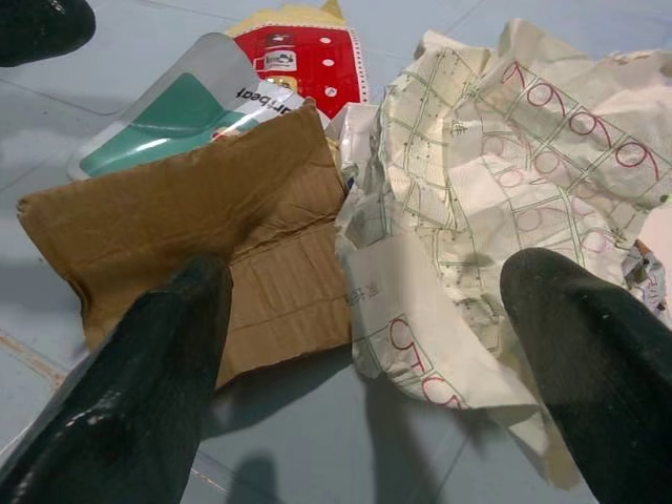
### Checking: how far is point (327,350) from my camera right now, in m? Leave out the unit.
0.134

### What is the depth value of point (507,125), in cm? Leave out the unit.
14.0

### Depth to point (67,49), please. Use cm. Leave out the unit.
12.8

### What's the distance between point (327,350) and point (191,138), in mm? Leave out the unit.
96

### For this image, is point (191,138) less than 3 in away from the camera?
nope

